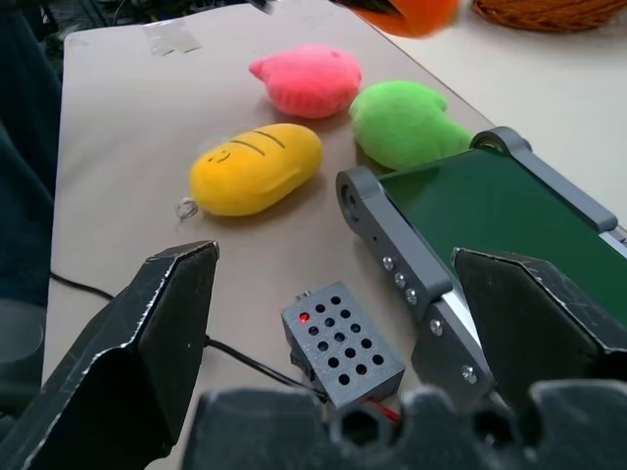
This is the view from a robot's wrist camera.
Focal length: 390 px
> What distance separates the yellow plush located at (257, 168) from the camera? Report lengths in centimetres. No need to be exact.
27 cm
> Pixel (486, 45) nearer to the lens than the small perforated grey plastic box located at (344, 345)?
Nope
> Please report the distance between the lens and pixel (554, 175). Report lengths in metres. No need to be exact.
0.22 m
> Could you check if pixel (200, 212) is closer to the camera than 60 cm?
Yep
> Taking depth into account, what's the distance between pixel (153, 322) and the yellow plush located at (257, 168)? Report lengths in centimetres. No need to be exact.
21 cm
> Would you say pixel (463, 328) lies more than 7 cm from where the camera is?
Yep
